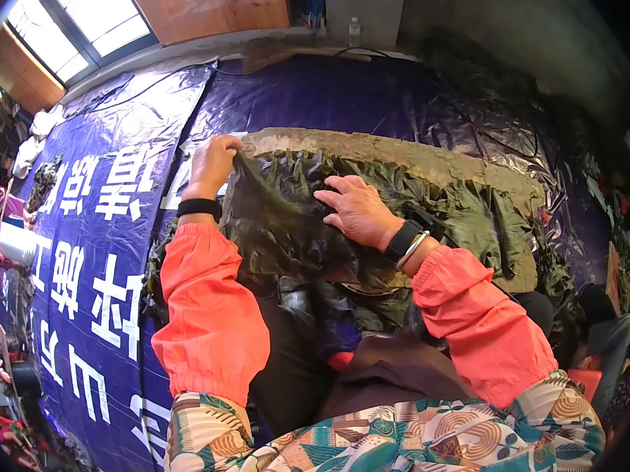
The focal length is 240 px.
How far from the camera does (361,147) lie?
45.1 cm

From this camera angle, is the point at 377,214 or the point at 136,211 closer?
the point at 377,214

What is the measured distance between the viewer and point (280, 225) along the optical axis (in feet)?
1.35

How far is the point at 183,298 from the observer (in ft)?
0.81

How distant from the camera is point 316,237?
1.335 ft

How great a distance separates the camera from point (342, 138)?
1.512ft

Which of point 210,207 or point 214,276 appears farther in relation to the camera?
point 210,207

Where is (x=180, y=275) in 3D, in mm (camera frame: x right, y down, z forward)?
(-166, 49, 263)

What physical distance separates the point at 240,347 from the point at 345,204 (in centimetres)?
24.8

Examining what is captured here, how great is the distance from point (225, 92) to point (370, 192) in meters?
1.11

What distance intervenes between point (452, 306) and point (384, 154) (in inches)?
12.42

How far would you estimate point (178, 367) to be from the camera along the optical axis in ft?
0.61

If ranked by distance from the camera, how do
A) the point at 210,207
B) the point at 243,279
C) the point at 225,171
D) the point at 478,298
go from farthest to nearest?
the point at 243,279 → the point at 225,171 → the point at 210,207 → the point at 478,298

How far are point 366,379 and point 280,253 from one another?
0.828ft

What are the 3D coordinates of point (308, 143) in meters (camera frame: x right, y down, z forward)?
(-0.012, -0.185, 0.459)

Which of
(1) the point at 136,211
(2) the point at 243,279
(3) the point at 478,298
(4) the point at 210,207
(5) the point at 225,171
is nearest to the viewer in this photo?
(3) the point at 478,298

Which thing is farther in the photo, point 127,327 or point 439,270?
point 127,327

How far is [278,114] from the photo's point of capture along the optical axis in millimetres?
1001

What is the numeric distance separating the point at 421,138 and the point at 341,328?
82.4cm

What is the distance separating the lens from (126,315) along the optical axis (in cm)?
77.1

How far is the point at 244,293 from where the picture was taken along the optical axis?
30.4cm

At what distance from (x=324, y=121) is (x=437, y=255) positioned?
872mm

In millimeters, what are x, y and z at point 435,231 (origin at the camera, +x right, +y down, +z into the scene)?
(178, -6, 326)
